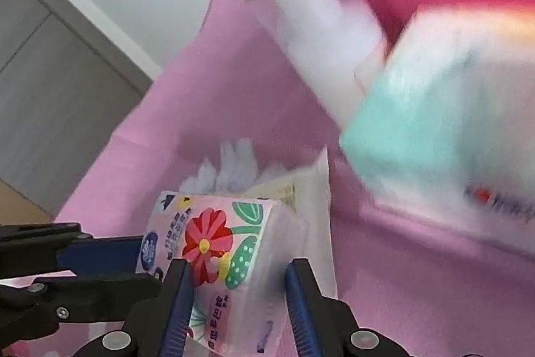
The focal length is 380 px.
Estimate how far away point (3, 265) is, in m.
0.156
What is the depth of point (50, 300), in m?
0.110
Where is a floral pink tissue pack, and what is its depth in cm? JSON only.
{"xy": [236, 244], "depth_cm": 11.0}
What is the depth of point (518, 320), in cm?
9.7
